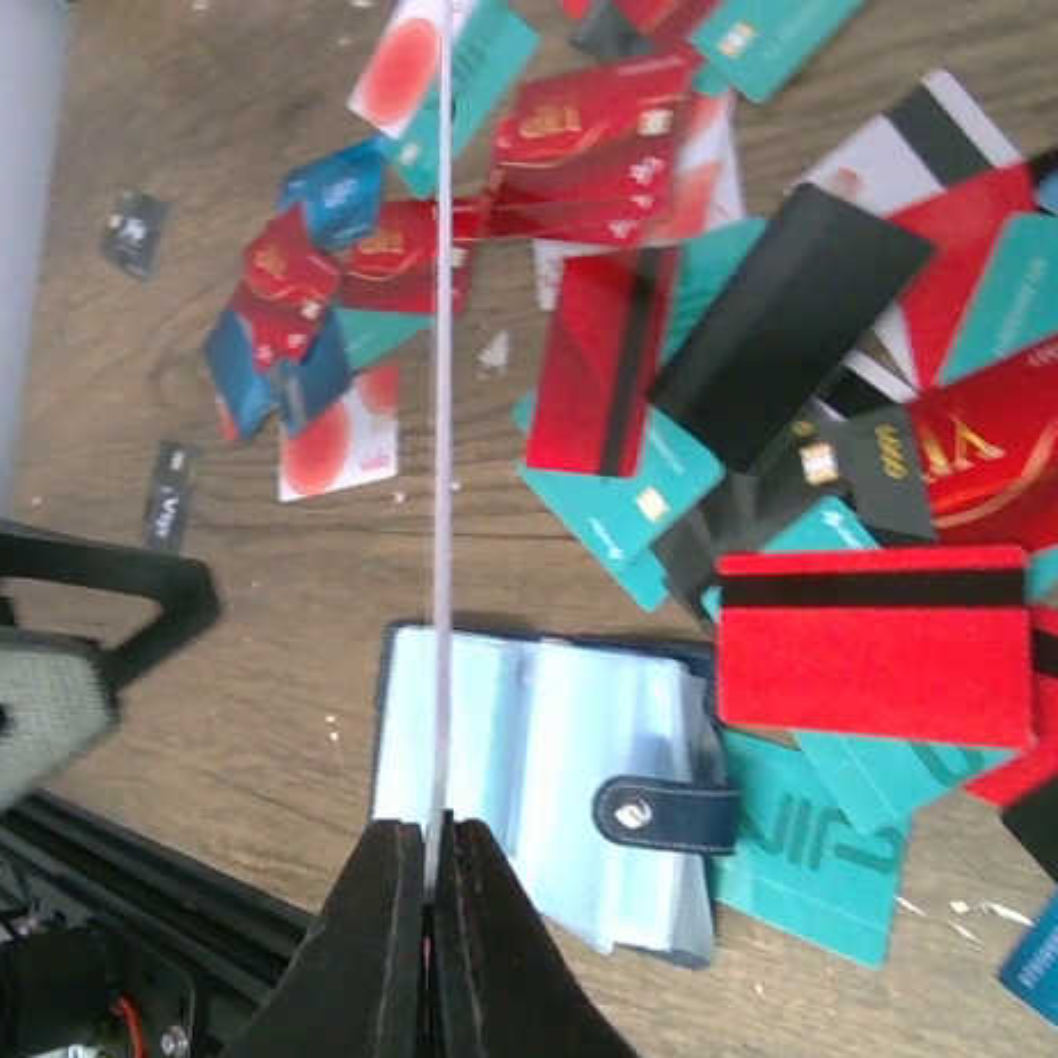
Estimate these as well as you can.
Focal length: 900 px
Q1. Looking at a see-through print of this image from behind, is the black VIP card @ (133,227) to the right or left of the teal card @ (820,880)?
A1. Right

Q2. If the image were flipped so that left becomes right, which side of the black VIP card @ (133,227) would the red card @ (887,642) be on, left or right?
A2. Left

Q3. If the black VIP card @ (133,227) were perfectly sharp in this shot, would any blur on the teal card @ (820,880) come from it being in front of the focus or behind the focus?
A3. In front of the focus

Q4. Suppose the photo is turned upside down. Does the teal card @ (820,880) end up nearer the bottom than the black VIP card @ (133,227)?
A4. No

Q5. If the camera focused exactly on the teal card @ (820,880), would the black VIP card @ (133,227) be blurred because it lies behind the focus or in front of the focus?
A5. Behind the focus

